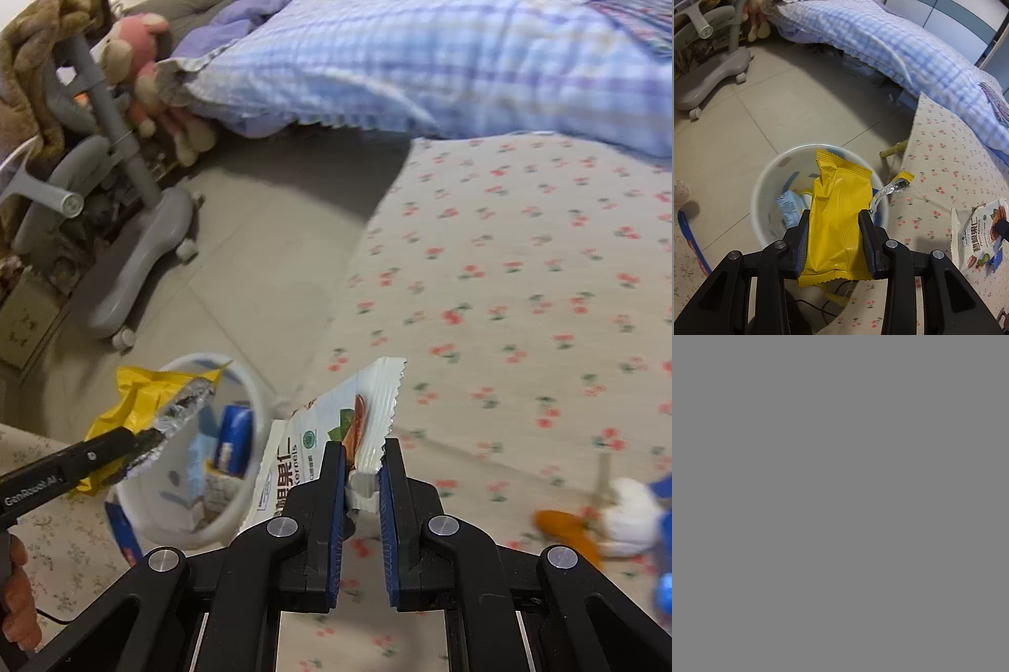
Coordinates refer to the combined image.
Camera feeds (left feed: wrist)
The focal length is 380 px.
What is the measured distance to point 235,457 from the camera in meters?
0.285

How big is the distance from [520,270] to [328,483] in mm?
223

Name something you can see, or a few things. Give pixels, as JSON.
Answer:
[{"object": "white nut packet", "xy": [331, 440]}]

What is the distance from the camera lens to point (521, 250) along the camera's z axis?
0.826ft

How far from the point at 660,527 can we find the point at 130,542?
32.96 inches

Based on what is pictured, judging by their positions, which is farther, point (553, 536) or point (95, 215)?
point (95, 215)

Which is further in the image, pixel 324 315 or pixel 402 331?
pixel 324 315

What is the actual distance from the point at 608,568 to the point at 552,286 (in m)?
0.179

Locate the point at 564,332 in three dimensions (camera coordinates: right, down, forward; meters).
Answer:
(0.140, -0.003, 0.209)

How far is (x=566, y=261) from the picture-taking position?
9.09 inches

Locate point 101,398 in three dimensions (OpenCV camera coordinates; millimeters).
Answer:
(-673, 170, 946)

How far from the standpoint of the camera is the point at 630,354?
18.2 cm

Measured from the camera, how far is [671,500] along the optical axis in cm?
12.0

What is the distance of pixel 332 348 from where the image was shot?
0.954ft

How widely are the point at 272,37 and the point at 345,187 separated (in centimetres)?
43.6

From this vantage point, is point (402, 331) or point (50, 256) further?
point (50, 256)

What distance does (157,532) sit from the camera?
0.288m

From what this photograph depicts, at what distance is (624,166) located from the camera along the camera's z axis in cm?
24.5
